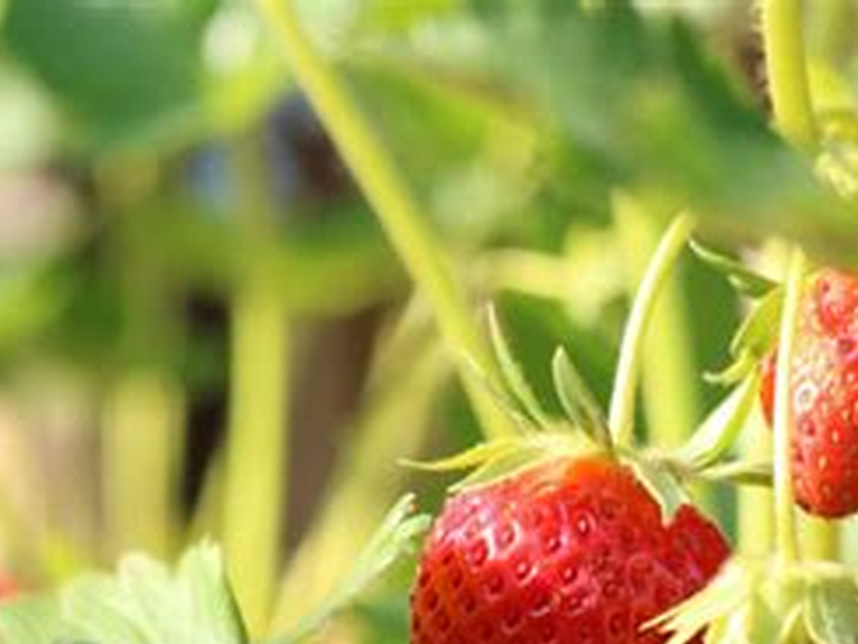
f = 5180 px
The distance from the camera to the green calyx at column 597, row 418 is 47.7 cm.
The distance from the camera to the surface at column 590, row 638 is 47.0 cm.
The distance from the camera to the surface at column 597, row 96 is 39.7 cm.
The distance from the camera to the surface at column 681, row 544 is 47.5 cm.
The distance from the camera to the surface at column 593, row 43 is 40.1 cm.
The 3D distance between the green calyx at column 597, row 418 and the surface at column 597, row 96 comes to 8.4 cm.
